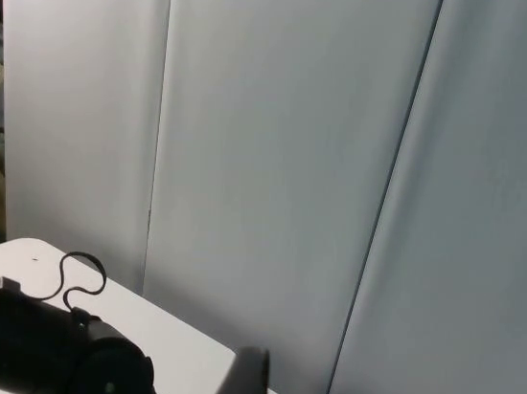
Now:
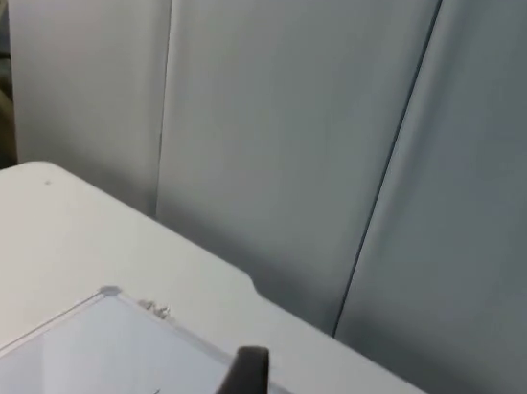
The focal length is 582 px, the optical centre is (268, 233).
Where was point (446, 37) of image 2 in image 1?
[423, 126]
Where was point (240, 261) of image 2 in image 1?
[227, 337]
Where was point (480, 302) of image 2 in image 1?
[468, 382]
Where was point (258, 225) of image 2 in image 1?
[245, 301]
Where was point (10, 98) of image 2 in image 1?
[1, 171]
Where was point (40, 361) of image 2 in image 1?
out of view
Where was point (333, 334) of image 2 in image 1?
out of view
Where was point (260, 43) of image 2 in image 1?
[246, 127]
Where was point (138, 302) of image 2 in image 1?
hidden
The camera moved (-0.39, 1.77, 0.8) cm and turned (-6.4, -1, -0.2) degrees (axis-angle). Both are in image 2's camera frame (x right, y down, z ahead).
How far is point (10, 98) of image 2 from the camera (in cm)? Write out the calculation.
Same point in image 1: (1, 171)
Lens distortion: small
With the camera's turn undone = (1, 171) rotated by (6.4, 1, 0.2) degrees = (9, 104)
Disparity in y = 104 - 98 = 6 px, too small to triangulate
Depth by eye ≈ 185.9 cm
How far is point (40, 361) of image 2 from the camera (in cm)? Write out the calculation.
Same point in image 1: out of view, so can't triangulate
Depth by eye ≈ 67.6 cm
